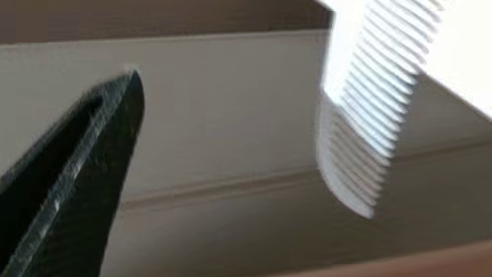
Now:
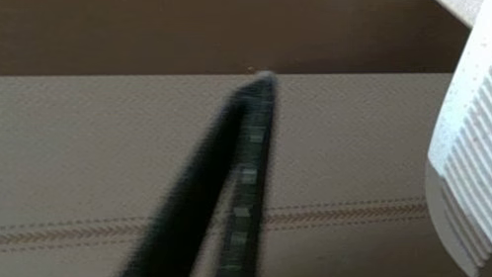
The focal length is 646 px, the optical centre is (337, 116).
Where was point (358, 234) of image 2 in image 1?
[236, 237]
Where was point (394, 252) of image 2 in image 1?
[271, 249]
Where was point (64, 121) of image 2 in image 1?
out of view
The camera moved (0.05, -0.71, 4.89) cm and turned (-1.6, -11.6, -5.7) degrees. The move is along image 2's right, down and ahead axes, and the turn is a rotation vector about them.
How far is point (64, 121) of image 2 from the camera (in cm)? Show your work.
Match in image 1: out of view, so can't triangulate
Depth by eye ≈ 31.5 cm
